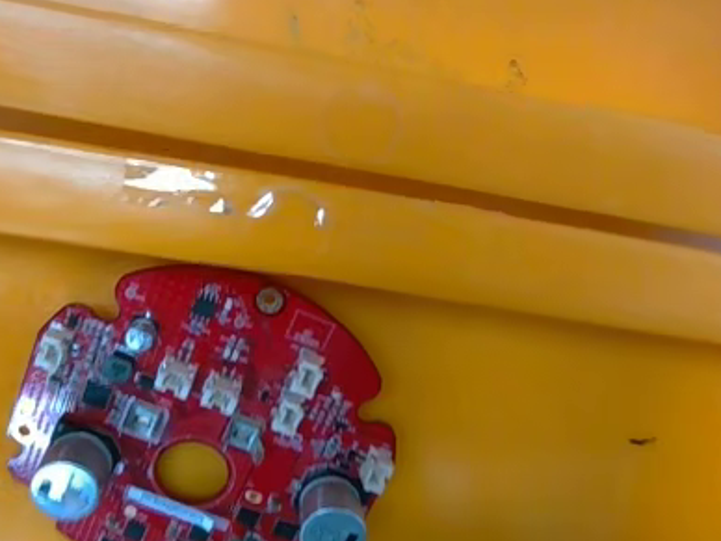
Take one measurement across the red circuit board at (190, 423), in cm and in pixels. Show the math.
Real size ≈ 8.6 cm
Endpoints: (28, 369), (360, 480)
Apparent size = √((360 − 28)² + (480 − 369)²) = 350 px
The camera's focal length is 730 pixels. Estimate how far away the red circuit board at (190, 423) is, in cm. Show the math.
Depth = focal length × real size / apparent size = 730 × 8.6 / 350 = 17.9 cm
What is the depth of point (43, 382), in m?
0.175
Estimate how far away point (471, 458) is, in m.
0.197
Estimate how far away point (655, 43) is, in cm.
17.0
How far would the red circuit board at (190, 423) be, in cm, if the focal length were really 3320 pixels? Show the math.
Depth = focal length × real size / apparent size = 3320 × 8.6 / 350 = 81.6 cm
